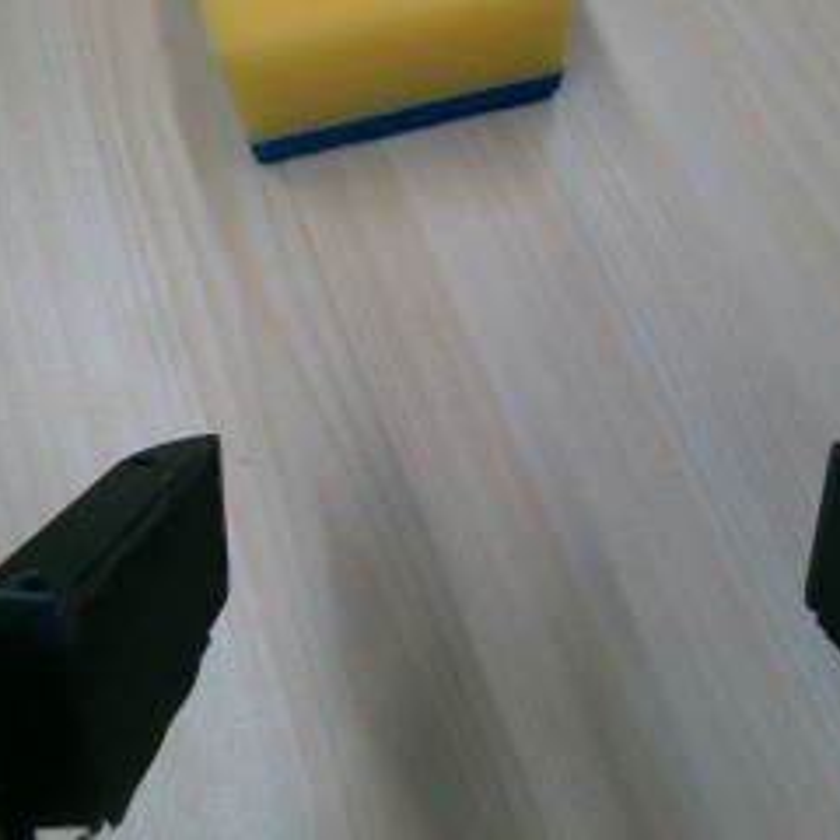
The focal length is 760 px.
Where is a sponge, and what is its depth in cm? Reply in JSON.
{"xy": [348, 71], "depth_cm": 14.3}
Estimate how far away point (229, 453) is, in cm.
15.1
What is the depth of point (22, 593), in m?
0.063
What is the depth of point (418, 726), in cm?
13.9
